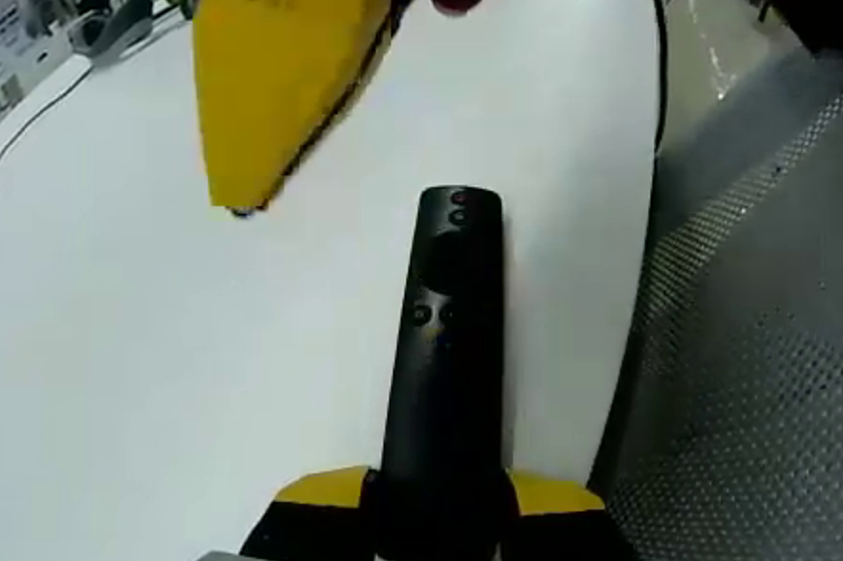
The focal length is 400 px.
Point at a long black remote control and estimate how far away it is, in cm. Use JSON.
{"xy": [441, 476], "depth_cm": 10.4}
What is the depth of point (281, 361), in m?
0.146
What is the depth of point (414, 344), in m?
0.127
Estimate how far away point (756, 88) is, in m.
0.149
